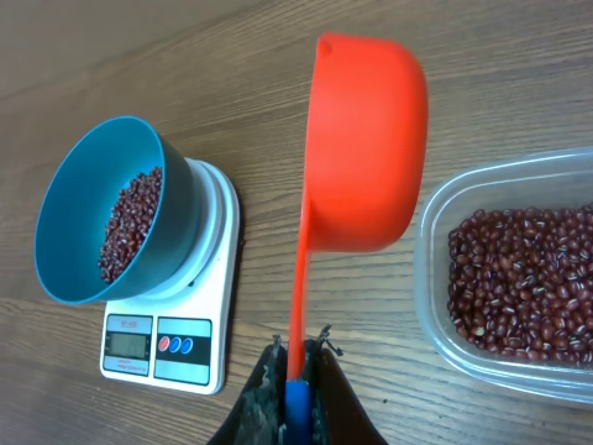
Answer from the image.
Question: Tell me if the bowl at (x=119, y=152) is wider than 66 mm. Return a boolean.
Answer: true

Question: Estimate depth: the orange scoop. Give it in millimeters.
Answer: 98 mm

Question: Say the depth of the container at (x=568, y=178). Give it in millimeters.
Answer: 214 mm

